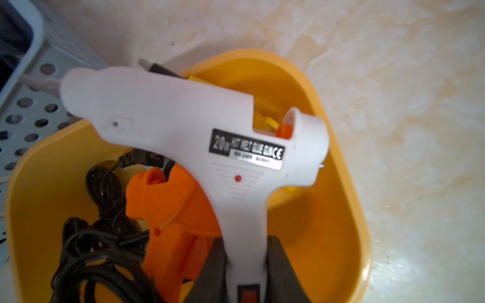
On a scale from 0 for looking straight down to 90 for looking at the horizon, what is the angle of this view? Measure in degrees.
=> 10
